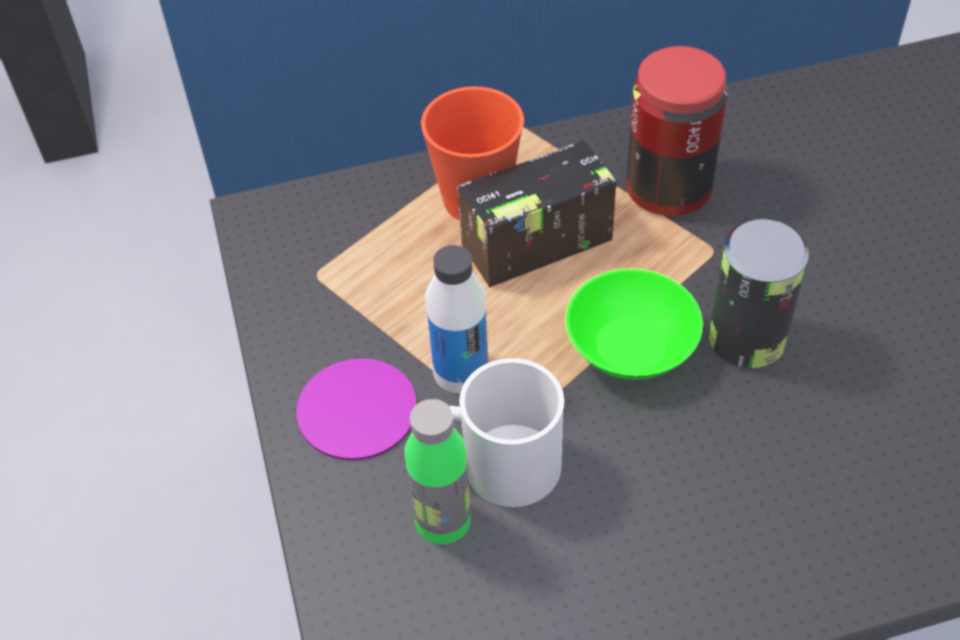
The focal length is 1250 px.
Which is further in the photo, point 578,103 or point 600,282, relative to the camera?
point 578,103

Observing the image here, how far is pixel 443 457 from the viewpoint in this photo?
2.904 feet

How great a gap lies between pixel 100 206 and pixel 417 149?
3.000ft

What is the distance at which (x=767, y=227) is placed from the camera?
1.001 meters

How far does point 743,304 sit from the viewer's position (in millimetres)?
1001

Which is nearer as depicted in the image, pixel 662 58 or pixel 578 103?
pixel 662 58

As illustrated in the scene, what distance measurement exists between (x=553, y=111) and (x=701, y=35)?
0.225m

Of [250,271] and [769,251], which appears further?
[250,271]

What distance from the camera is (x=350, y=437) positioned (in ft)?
3.381

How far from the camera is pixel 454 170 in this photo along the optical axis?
3.662ft

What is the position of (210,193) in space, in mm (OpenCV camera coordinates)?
(-515, -242, 2389)

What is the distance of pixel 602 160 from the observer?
1.228 meters

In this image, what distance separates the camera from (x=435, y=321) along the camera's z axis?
0.993 m

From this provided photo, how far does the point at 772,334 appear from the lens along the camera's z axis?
3.368 feet

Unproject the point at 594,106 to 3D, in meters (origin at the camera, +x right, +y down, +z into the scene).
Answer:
(0.161, -0.299, 1.753)

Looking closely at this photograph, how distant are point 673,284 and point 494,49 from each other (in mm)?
649

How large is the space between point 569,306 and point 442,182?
0.179 metres

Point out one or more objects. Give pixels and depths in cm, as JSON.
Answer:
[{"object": "cup", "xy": [470, 133], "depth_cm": 118.3}, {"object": "jar", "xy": [675, 130], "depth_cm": 108.7}]
